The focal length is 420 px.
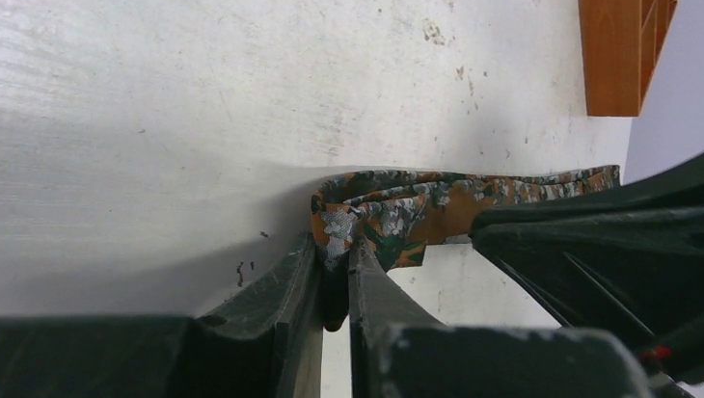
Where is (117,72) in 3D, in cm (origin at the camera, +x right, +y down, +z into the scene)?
(-6.1, -3.3, 10.8)

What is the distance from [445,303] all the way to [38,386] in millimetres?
254

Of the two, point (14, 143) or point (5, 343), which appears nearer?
point (5, 343)

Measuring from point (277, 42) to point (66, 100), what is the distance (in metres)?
0.069

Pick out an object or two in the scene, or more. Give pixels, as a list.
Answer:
- tie [397, 211]

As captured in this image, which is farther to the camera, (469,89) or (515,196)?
(515,196)

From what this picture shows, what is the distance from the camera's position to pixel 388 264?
17.6 cm

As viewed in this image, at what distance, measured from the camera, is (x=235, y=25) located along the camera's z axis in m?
0.131

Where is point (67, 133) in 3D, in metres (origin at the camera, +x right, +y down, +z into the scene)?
(-0.070, -0.016, 0.101)

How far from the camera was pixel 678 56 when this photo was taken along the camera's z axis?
2.276ft

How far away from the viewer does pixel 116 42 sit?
0.107 metres

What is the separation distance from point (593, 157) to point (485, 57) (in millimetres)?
332

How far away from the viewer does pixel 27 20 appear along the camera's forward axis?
0.093 m

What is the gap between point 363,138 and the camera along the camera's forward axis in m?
0.185

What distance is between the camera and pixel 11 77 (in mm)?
92

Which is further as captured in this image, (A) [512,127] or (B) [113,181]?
(A) [512,127]

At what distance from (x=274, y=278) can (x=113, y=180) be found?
0.052 m

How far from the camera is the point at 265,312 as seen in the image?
3.08 inches
